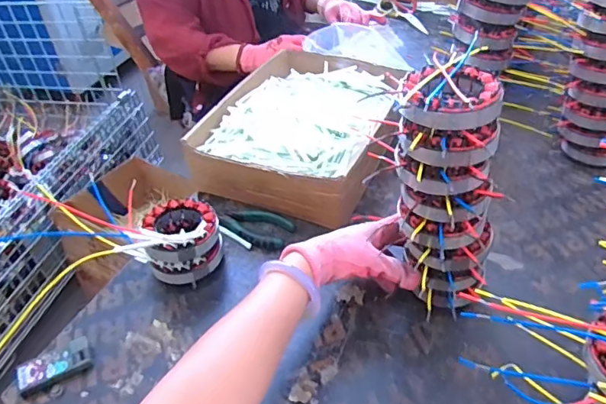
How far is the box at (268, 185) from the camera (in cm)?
77.1
